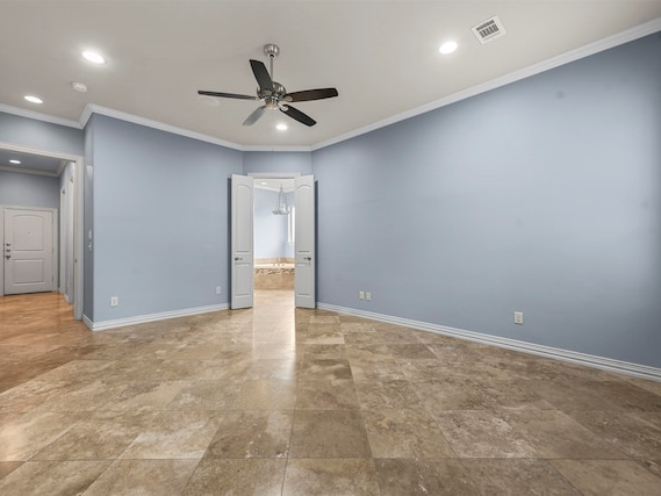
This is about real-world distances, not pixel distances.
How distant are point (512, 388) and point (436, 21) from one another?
3000 mm

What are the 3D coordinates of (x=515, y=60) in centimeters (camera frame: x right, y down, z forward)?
(182, -185, 301)

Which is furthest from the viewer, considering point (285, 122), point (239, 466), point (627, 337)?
point (285, 122)

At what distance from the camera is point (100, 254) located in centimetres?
381

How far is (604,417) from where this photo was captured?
199cm

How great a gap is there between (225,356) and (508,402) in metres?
2.45

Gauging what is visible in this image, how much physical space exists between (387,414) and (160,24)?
3475 millimetres

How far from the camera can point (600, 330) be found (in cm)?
276

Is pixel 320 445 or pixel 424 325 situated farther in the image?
pixel 424 325

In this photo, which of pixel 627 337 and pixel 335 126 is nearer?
pixel 627 337

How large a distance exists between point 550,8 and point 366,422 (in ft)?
10.9

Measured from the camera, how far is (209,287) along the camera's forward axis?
4900 millimetres

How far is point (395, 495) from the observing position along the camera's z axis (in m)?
1.34

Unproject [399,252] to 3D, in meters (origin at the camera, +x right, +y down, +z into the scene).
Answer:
(0.96, 0.07, 4.24)

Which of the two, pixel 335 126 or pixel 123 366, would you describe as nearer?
pixel 123 366

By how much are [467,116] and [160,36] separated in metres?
3.29

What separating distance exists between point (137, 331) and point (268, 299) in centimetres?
278

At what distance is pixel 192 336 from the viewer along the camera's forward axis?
11.7 ft

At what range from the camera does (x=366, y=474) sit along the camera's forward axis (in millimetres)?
1457

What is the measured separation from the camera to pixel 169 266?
14.5ft

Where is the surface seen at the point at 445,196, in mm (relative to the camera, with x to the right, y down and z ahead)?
(1432, -639, 3776)

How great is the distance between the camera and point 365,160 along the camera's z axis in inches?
183

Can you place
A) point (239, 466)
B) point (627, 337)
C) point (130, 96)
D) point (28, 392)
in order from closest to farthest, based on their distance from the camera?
point (239, 466)
point (28, 392)
point (627, 337)
point (130, 96)
